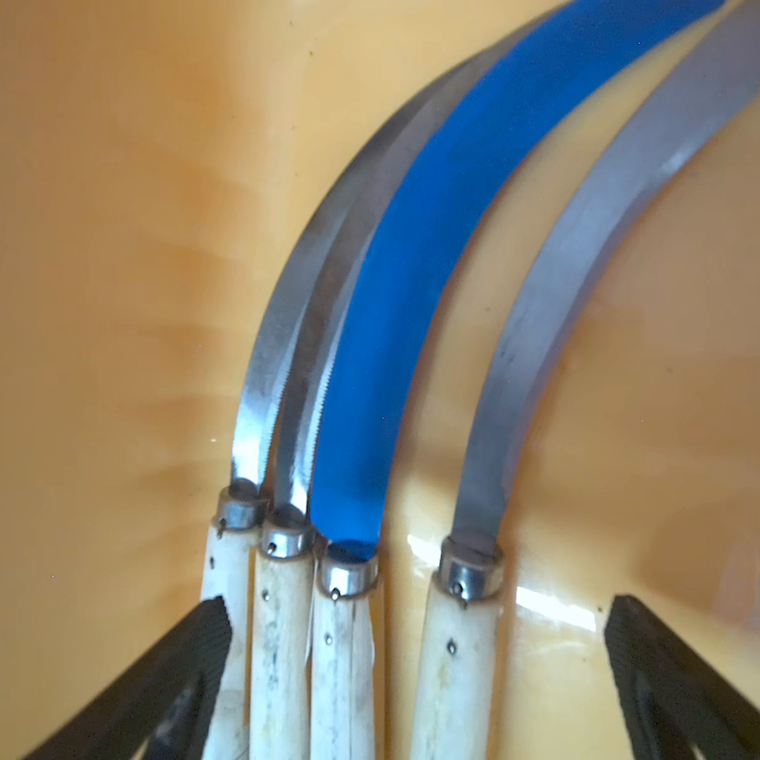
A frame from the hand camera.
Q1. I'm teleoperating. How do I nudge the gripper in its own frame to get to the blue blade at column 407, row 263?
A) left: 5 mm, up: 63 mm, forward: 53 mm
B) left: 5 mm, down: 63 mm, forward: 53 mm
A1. A

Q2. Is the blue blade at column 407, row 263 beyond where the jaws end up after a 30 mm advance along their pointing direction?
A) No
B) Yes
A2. B

